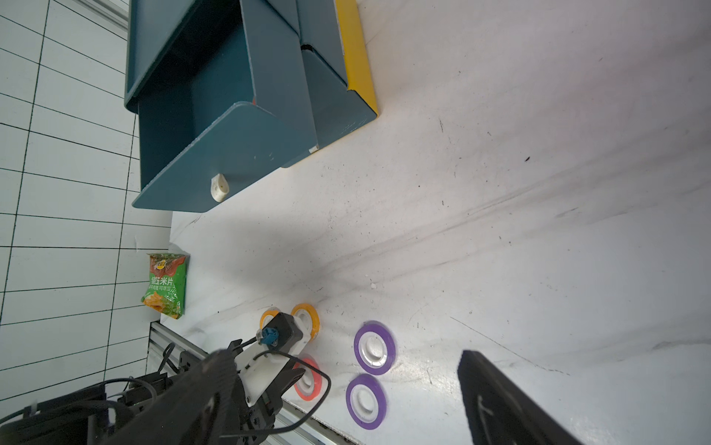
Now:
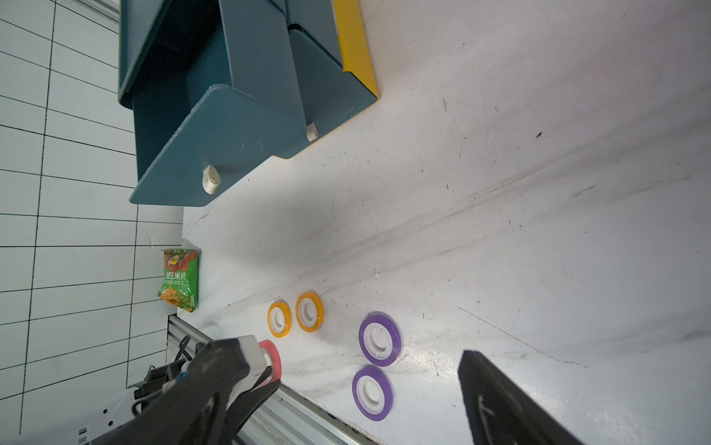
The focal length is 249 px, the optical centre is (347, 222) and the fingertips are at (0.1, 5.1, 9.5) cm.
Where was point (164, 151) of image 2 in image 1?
[177, 159]
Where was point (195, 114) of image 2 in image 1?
[215, 126]
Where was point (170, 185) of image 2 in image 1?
[178, 192]
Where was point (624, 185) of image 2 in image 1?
[602, 209]
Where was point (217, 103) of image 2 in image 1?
[240, 118]
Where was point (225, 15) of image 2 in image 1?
[249, 35]
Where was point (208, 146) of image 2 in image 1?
[221, 156]
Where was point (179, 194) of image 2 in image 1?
[185, 200]
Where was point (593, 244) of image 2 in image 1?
[574, 261]
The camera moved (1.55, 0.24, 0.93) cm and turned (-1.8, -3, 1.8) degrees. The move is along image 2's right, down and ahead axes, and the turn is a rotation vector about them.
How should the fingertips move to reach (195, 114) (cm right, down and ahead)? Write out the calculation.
Match in image 1: (215, 126)
Lens distortion: small
Without the rotation = (215, 126) rotated by (1.8, 3, -1.8) degrees = (227, 124)
Disparity in x = 227 - 195 = 32 px
Pixels from centre = 227 - 347 = -120 px
Depth = (focal length × move right - pixels from centre × move ahead) / disparity = (249 × 1.55 - (-120) × 0.93) / 32 = (385.95 - (-111.6)) / 32 = 497.55 / 32 = 15.5 cm
Right of the camera ≈ -9.4 cm
Down from the camera ≈ -6.3 cm
Offset = (right, down, depth) - fingertips = (-9.4, -6.3, 15.5) - (0.1, 5.1, 9.5) = (-9.5, -11.4, 6.0) cm
Would closing now pinch that exact spot? no
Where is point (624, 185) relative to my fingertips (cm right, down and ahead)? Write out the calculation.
Match in image 1: (602, 209)
Lens distortion: small
Without the rotation = (602, 209) rotated by (1.8, 3, -1.8) degrees = (630, 191)
Disparity in x = 630 - 624 = 6 px, too small to triangulate
Estimated depth ≈ 18.9 cm
Right of the camera ≈ 21.2 cm
Down from the camera ≈ -2.6 cm
Offset = (right, down, depth) - fingertips = (21.2, -2.6, 18.9) - (0.1, 5.1, 9.5) = (21.1, -7.7, 9.4) cm
Would closing now pinch that exact spot? no
